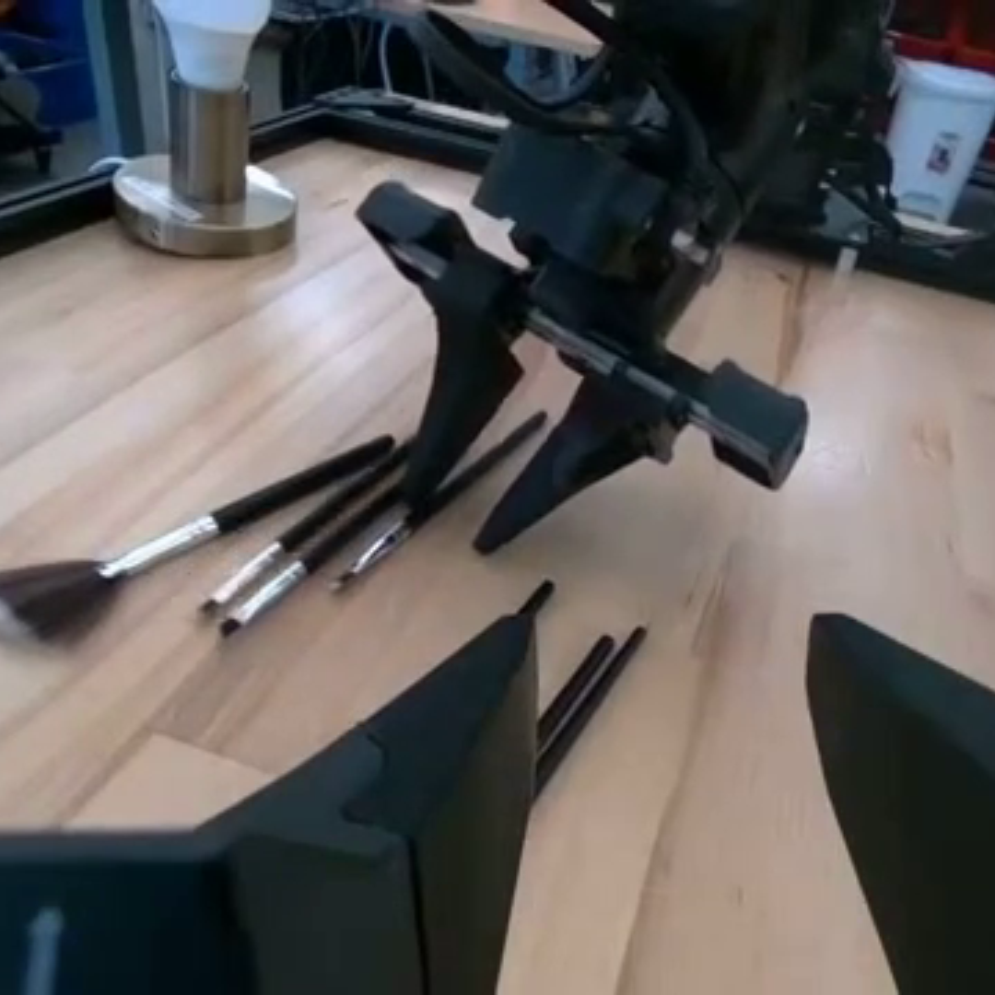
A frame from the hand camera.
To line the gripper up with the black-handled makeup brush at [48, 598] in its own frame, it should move 17.4cm left and 6.1cm down.
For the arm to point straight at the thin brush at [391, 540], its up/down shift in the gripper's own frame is 6.4cm down.
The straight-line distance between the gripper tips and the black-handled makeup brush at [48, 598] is 23.3cm.
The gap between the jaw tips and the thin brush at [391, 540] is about 22.3cm.
